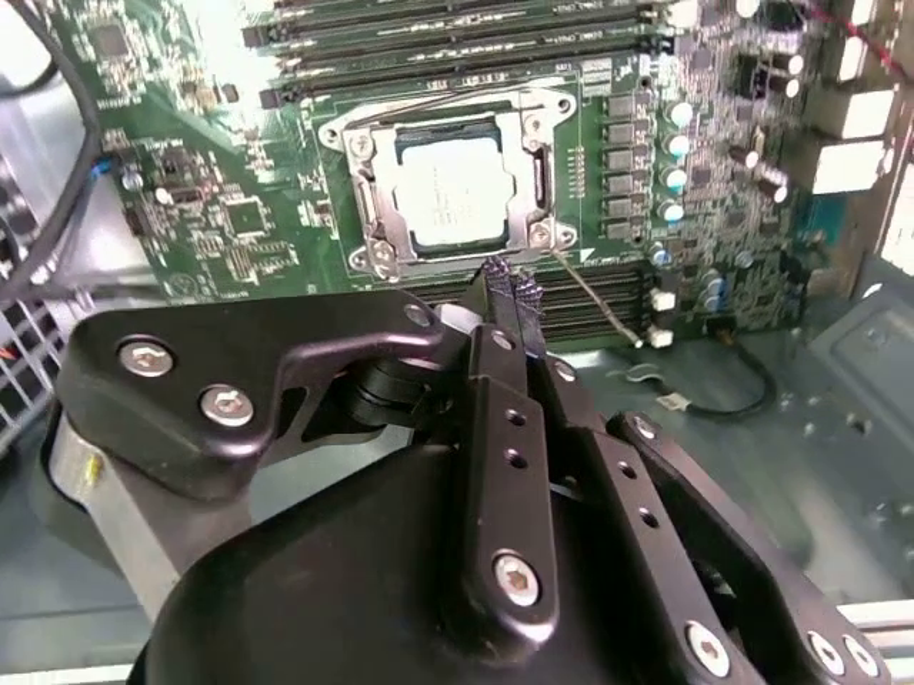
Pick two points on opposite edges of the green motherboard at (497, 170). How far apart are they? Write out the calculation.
Physical size ≈ 27.6 cm
Edge pixels: (119, 170), (776, 170)
Size in the image = 776 − 119 = 657 px
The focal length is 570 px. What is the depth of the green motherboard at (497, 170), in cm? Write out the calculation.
Depth = focal length × physical size ÷ size in the image = 570 × 27.6 ÷ 657 = 23.9 cm
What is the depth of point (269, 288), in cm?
26.6
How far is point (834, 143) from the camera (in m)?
0.21
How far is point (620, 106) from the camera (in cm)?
21.8
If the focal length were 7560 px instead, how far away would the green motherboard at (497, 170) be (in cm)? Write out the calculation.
Depth = focal length × physical size ÷ size in the image = 7560 × 27.6 ÷ 657 = 317.6 cm
